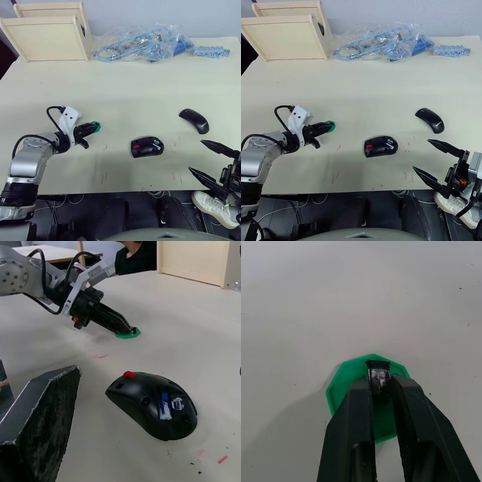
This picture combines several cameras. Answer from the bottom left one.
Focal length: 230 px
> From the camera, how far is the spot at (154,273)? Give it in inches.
33.6 inches.
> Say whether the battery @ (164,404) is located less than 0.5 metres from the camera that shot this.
Yes.
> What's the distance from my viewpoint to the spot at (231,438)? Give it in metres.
0.212 metres.
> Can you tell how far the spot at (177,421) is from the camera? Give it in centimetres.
21.8 centimetres.
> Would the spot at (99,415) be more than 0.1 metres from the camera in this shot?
Yes.
